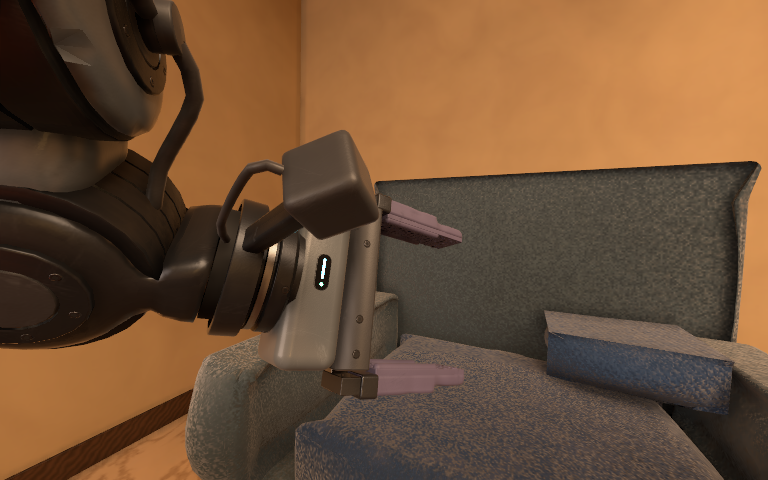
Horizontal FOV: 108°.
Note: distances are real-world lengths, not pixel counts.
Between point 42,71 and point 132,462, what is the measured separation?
1.85m

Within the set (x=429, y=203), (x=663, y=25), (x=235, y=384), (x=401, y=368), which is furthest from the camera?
(x=663, y=25)

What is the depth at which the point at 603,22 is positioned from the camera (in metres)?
1.36

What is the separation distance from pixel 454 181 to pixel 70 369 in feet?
5.51

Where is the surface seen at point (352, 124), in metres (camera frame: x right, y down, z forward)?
(-0.225, -0.827, 2.016)

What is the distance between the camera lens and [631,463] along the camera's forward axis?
39.0 cm

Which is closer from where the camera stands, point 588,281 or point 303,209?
point 303,209

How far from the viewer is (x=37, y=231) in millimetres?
83

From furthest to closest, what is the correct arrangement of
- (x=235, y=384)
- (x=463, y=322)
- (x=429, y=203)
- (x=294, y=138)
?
(x=294, y=138), (x=429, y=203), (x=463, y=322), (x=235, y=384)

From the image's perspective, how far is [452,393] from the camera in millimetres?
543

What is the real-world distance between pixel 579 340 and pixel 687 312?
323 millimetres

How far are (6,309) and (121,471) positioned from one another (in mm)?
1756

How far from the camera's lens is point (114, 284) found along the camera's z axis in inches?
3.88

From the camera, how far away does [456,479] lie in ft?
1.18

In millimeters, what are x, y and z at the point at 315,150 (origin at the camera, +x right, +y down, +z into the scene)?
(-21, -27, 85)

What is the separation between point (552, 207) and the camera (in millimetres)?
770

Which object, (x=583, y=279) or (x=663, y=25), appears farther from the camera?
(x=663, y=25)

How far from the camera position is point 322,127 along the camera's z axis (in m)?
2.13

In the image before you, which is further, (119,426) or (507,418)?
(119,426)

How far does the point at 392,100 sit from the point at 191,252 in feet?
6.54

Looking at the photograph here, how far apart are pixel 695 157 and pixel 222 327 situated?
186.7cm

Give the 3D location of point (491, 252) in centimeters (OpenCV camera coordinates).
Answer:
(31.4, 3.6, 82.2)

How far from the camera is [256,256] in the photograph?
121mm
